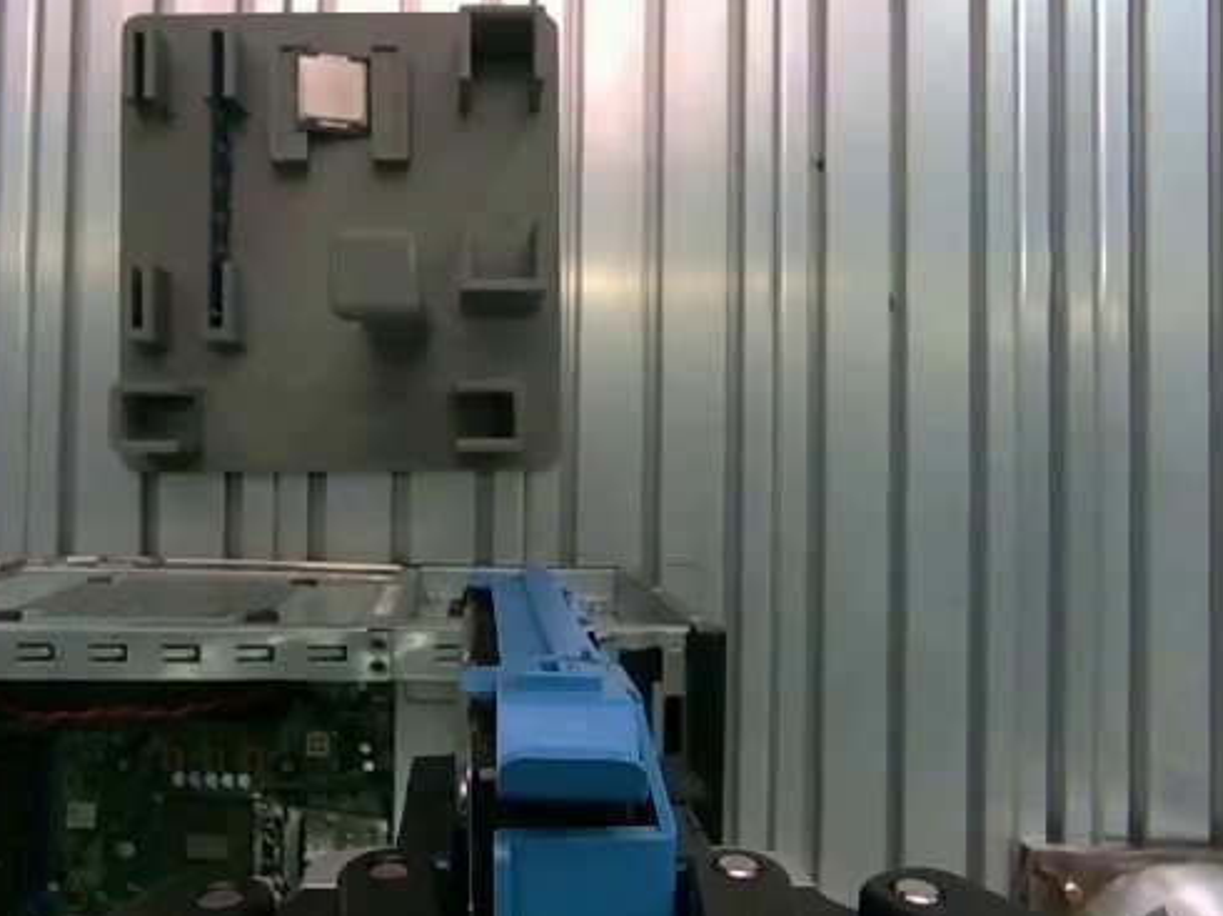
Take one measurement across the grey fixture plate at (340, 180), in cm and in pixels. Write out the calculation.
Physical span ≈ 21.5 cm
Edge pixels: (333, 15), (337, 469)
Span in the image = √((337 − 333)² + (469 − 15)²) = 454 px
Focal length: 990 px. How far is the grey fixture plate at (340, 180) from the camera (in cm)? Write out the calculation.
Depth = focal length × physical span ÷ span in the image = 990 × 21.5 ÷ 454 = 46.9 cm
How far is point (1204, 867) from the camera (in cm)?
46.3
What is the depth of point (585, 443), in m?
0.47
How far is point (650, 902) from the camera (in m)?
0.12
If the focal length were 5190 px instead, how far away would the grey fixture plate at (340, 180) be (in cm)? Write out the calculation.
Depth = focal length × physical span ÷ span in the image = 5190 × 21.5 ÷ 454 = 245.8 cm
